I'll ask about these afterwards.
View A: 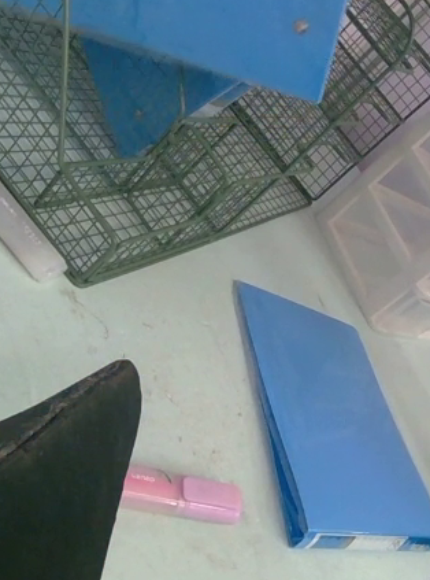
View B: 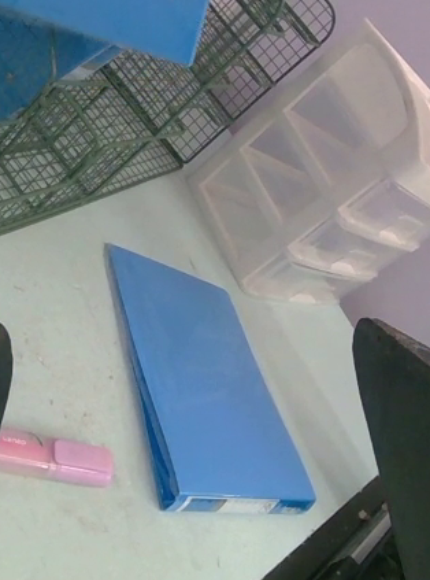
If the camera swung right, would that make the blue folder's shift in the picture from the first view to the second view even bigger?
Yes
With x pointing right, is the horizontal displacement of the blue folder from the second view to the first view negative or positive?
Positive
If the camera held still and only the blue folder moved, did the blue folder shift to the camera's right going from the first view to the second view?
No
